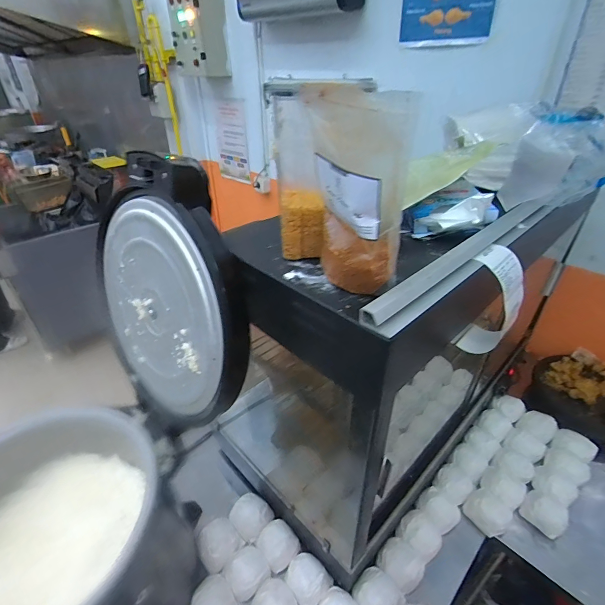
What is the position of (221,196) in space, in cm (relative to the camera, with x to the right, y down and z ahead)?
(-52.4, -68.3, 229.2)

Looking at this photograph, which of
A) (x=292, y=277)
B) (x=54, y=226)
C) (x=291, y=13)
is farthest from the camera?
(x=54, y=226)

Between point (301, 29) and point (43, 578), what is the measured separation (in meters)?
1.802

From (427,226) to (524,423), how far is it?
749 millimetres

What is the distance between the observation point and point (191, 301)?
1.547 ft

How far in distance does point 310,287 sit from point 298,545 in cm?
60.8

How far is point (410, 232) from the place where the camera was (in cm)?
49.9

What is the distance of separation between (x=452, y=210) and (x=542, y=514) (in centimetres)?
71.9

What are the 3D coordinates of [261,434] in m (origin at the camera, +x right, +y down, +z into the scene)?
(-0.107, 0.347, 0.933)

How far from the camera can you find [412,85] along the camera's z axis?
1.222 m

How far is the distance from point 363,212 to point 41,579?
0.710 metres

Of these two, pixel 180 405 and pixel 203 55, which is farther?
pixel 203 55

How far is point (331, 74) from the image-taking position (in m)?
1.466

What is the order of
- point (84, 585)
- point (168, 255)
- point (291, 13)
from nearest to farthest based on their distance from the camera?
point (168, 255) → point (84, 585) → point (291, 13)

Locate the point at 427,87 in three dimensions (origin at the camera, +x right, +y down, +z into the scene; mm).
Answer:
(417, -716, 1178)

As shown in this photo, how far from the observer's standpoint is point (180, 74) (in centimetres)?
188.5

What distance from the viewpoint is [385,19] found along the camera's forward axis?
3.899 feet

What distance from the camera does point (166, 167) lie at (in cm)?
44.3

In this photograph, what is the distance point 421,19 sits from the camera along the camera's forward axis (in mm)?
1075

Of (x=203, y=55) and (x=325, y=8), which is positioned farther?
(x=203, y=55)

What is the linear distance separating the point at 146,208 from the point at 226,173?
1.835 m

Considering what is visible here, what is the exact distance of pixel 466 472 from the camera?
0.830 metres

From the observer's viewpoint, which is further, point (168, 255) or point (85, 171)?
point (85, 171)
